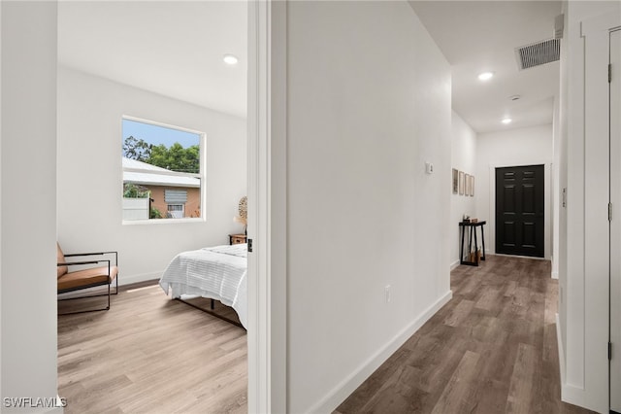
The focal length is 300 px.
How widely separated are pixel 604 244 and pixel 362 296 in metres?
1.32

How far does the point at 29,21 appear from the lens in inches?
37.9

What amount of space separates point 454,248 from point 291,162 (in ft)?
16.1

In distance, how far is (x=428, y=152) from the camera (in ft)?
9.73

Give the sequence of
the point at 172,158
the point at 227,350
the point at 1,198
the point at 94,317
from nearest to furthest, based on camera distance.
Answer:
the point at 1,198 < the point at 227,350 < the point at 94,317 < the point at 172,158

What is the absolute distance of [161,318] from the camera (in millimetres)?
2988

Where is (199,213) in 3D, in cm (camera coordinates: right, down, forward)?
(-190, 11, 519)

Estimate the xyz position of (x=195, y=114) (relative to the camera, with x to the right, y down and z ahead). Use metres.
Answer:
(-1.88, -1.51, 4.95)

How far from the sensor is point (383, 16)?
7.11 feet

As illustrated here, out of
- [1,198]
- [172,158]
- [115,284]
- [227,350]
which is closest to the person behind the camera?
[1,198]

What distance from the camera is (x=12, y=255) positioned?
928 millimetres

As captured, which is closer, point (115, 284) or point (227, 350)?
point (227, 350)

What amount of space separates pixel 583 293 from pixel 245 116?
515cm

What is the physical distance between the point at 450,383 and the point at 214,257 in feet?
7.91

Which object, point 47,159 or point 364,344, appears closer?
point 47,159

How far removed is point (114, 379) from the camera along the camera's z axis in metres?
1.95

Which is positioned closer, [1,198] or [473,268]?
[1,198]

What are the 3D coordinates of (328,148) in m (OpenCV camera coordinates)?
(0.10, -0.32, 1.64)

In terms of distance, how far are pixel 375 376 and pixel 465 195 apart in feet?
16.4

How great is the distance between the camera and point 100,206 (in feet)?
12.8

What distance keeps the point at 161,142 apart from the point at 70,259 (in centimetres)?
200

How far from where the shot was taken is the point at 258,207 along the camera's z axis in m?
1.31

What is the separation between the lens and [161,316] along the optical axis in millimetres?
3039
